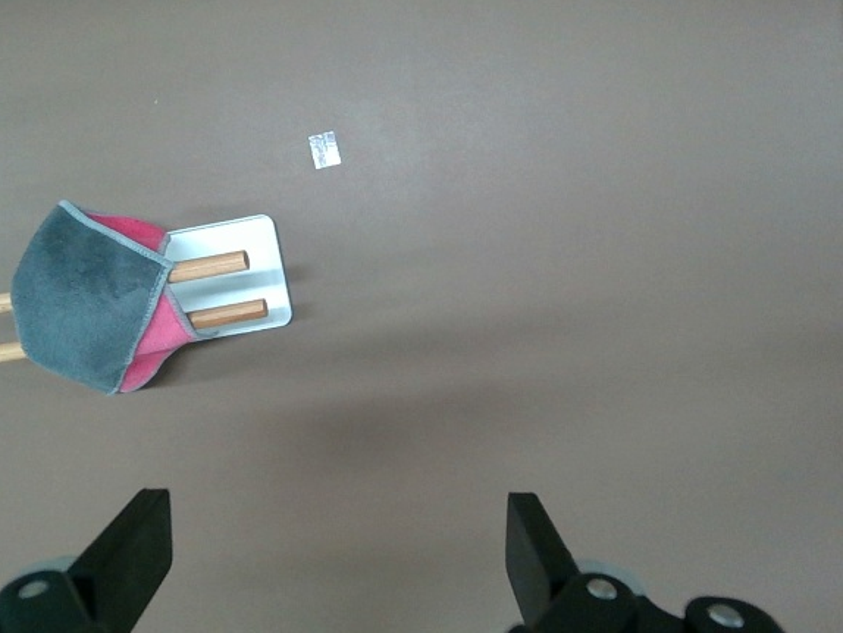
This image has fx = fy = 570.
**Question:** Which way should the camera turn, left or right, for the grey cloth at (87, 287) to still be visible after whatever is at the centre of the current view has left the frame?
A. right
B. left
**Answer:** B.

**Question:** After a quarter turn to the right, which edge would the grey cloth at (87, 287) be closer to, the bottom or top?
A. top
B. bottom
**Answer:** A.

